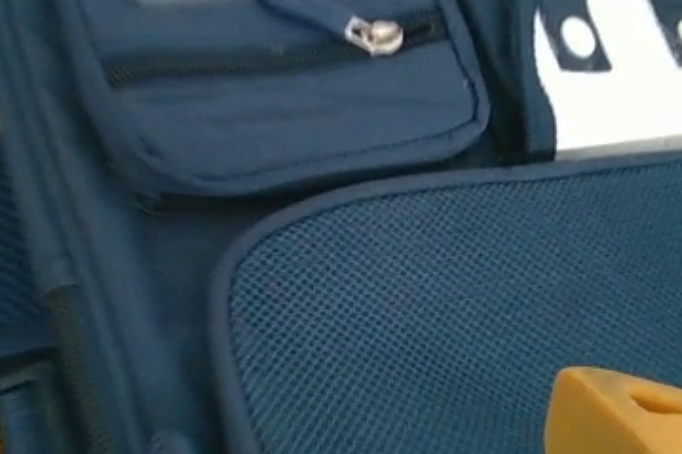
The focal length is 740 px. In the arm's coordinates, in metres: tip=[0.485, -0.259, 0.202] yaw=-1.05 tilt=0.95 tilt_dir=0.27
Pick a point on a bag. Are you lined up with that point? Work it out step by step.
Bag: at (301, 103)
Going straight down, the gripper lands at: (147, 441)
Error right in the image ≈ 0.035 m
Error up in the image ≈ 0.088 m
Image right, in the arm's axes = (cos(yaw), sin(yaw)) = (cos(-1.05), sin(-1.05)) = (0.498, -0.867)
Image up, in the arm's axes = (-sin(yaw), cos(yaw)) = (0.867, 0.498)
Move = error right × image right + error up × image up = 0.035 × (0.498, -0.867) + 0.088 × (0.867, 0.498) = (0.094, 0.013) m
Target = tip + move = (0.485, -0.259) + (0.094, 0.013) = (0.579, -0.246) m
Length of the move = √(0.094² + 0.013²) = 0.095 m
Lined up (within 0.02 m)? 0.095 ≥ 0.02, so no
